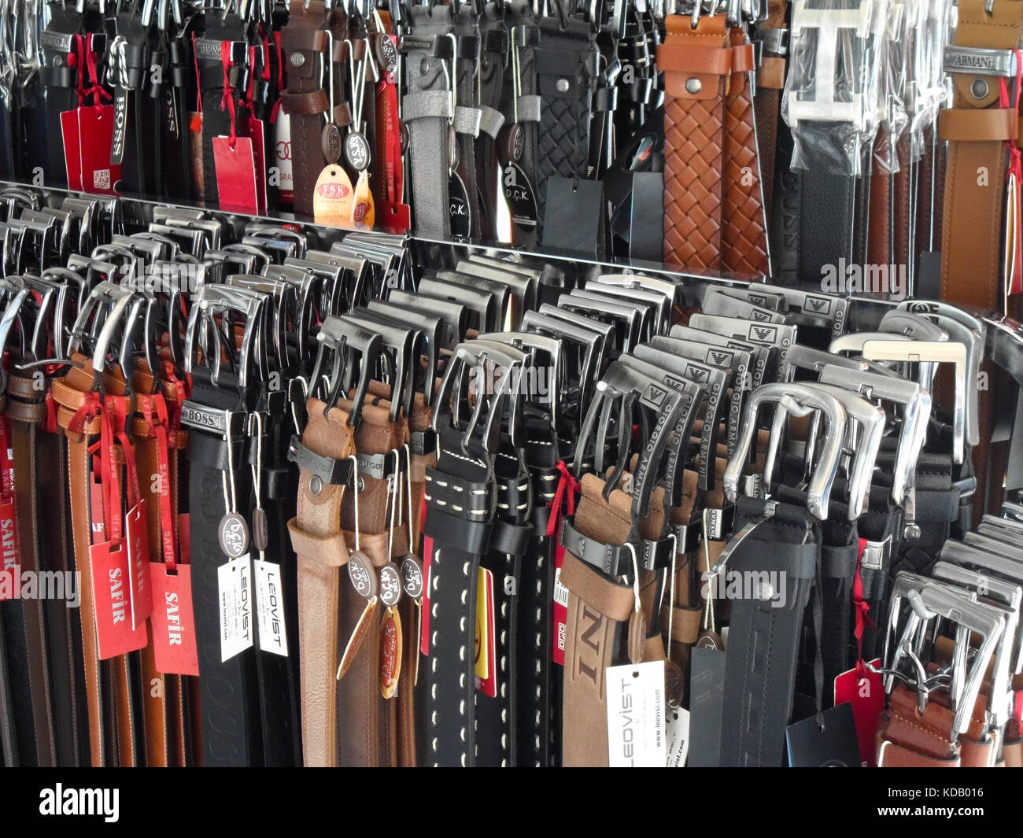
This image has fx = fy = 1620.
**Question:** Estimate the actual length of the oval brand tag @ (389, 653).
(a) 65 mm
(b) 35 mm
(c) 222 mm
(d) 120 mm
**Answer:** (a) 65 mm

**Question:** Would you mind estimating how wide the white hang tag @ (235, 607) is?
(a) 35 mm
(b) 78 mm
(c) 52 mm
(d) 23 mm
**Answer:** (d) 23 mm

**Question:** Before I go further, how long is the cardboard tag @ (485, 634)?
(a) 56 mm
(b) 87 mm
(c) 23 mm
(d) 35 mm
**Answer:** (b) 87 mm

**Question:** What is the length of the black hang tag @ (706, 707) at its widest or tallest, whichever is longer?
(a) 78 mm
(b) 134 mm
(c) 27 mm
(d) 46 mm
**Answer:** (a) 78 mm

